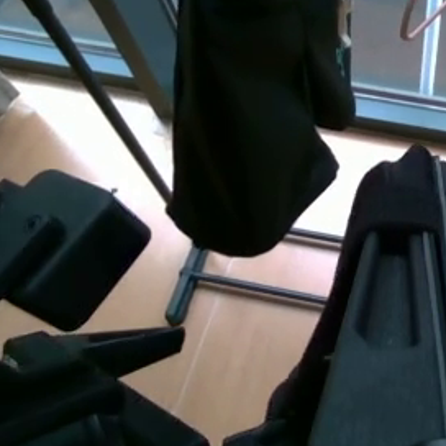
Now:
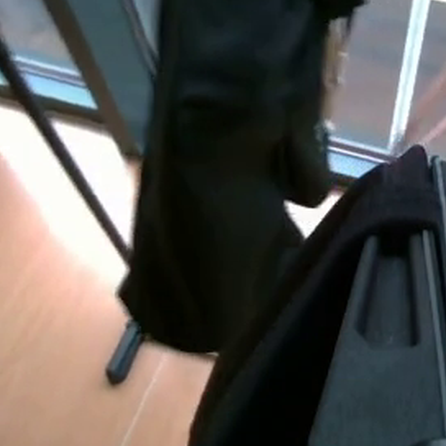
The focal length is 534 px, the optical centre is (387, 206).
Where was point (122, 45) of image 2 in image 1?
[149, 9]
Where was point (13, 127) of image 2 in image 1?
[57, 100]
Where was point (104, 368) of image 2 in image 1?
[163, 313]
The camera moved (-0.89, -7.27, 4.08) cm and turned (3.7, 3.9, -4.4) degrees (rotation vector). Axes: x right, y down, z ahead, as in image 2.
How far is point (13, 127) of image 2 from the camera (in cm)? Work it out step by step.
In image 1: (57, 100)
Lens distortion: too large to triangulate
Depth by eye ≈ 158.5 cm
